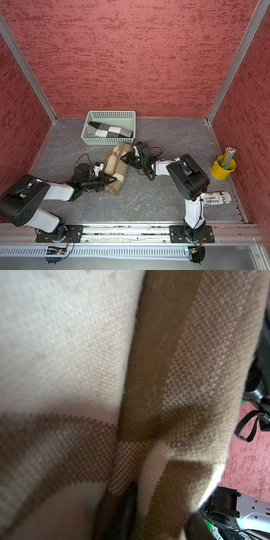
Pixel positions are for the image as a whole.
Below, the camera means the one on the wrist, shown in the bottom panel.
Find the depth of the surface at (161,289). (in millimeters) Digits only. 66
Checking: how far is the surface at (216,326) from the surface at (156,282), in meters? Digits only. 0.03
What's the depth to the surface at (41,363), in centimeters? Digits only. 5
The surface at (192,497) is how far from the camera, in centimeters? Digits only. 7
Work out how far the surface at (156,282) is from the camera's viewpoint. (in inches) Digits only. 3
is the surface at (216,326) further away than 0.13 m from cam No
